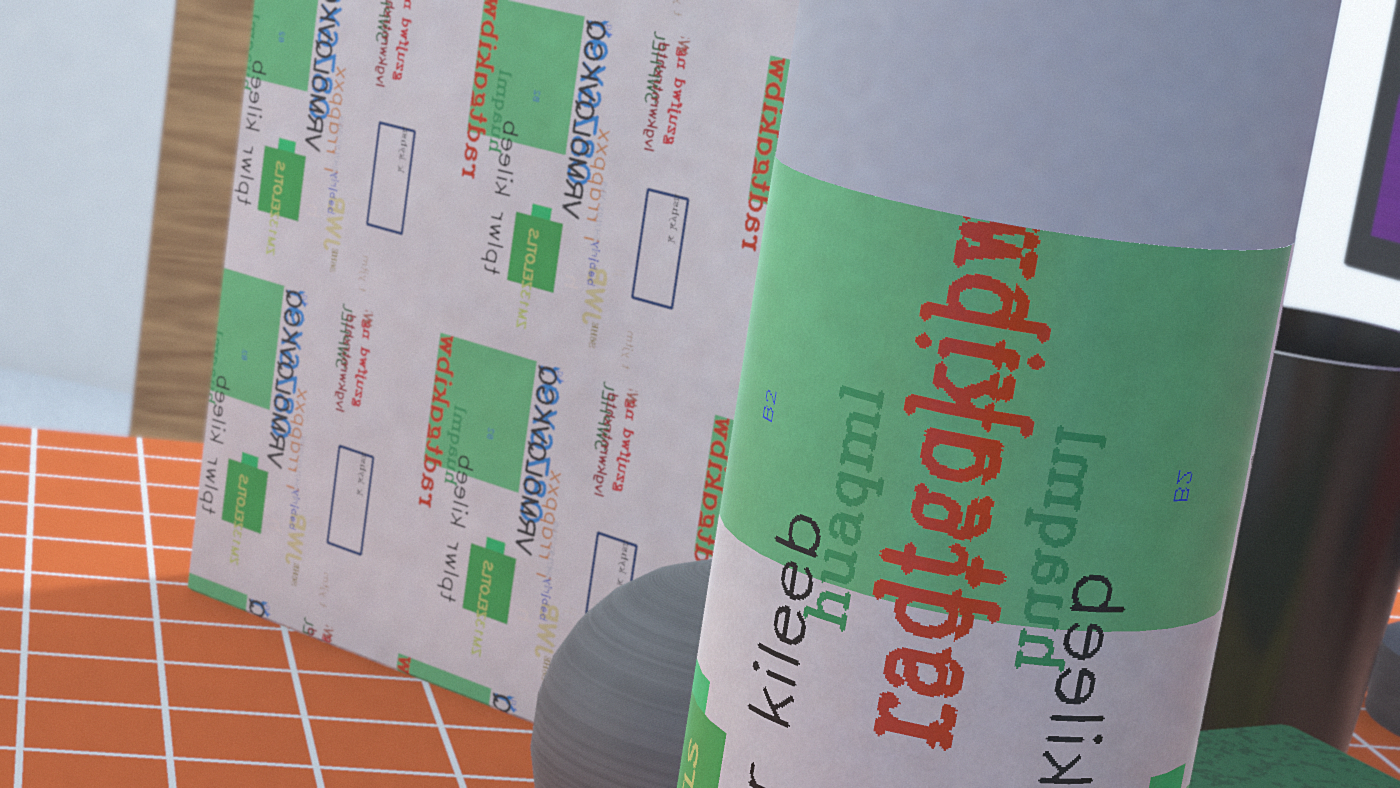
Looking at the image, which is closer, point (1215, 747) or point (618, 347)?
point (1215, 747)

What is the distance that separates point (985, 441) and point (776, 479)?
3.4 centimetres

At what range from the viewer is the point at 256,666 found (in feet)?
2.00

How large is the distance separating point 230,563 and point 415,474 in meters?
0.06

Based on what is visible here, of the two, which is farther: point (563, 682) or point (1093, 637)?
point (563, 682)

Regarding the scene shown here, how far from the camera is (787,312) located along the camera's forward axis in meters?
0.39

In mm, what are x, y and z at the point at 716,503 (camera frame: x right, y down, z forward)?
(3, 22, 565)

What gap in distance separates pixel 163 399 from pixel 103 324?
6.071 ft

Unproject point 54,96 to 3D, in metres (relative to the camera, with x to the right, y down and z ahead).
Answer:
(-0.826, -0.381, 3.548)

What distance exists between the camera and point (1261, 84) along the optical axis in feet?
1.21

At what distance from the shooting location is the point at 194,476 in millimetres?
753

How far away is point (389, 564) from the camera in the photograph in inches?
24.29

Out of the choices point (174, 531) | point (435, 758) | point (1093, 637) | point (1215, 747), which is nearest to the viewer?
point (1093, 637)

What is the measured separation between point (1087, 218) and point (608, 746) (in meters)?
0.15

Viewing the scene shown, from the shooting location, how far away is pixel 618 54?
56.9 centimetres

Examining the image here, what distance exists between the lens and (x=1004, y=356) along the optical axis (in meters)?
0.37

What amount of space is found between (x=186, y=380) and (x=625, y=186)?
1260 millimetres

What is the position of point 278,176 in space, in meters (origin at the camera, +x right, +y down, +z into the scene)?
(-0.095, -0.049, 0.625)

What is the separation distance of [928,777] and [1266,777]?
146 millimetres

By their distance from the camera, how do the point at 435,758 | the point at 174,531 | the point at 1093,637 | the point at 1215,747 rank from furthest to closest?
the point at 174,531
the point at 435,758
the point at 1215,747
the point at 1093,637

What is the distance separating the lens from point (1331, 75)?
126.01 inches

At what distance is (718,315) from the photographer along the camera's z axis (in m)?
0.56
